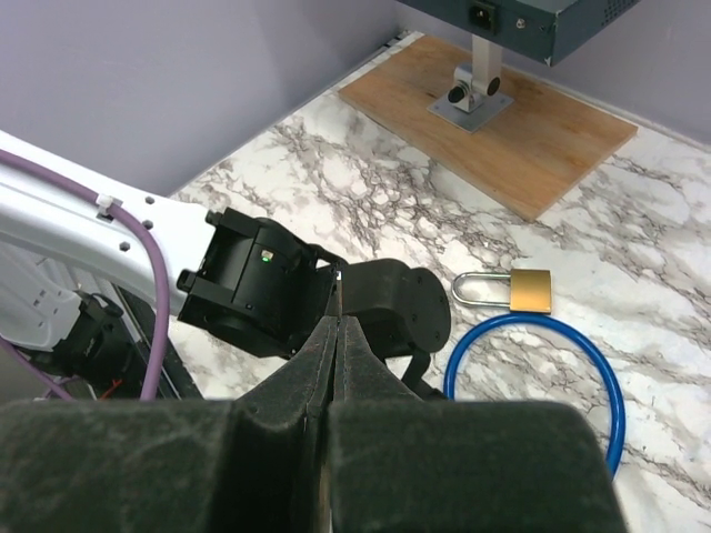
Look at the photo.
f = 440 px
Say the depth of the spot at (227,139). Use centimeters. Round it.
The spot at (227,139) sits about 83 cm away.

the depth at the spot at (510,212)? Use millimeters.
About 592 mm.

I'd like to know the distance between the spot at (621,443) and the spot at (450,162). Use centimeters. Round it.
roughly 42 cm

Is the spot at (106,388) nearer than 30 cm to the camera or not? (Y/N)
N

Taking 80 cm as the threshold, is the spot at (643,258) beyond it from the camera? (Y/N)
N

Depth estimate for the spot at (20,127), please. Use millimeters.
Somewhere near 610 mm.

